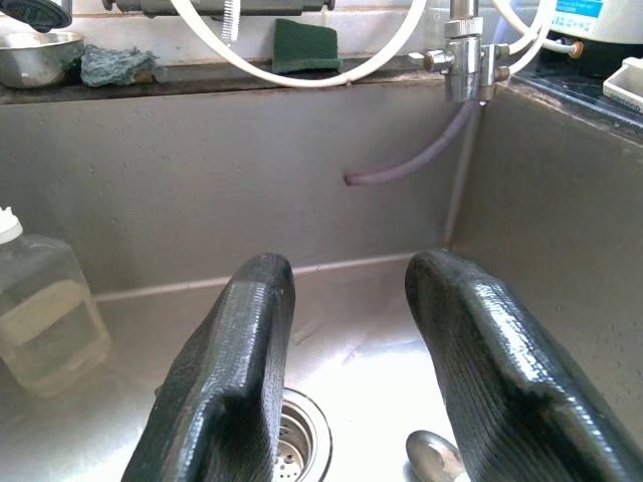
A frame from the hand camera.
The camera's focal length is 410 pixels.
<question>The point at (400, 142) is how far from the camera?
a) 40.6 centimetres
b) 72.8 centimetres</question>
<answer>a</answer>
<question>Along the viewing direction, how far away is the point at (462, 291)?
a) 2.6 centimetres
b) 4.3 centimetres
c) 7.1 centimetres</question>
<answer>c</answer>
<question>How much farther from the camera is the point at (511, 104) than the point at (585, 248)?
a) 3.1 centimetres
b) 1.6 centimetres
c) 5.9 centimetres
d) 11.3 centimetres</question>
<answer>c</answer>
